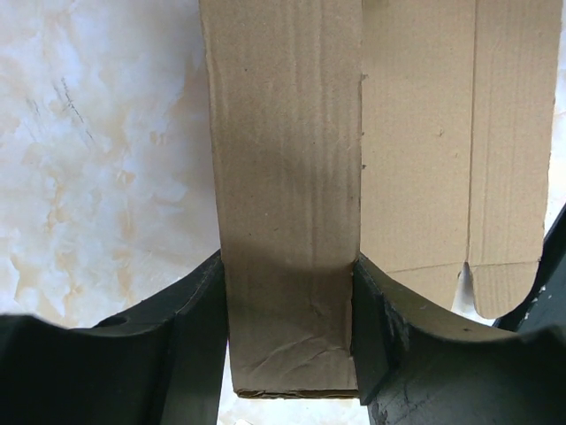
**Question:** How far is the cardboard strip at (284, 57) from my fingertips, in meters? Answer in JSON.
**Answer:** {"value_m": 0.080}

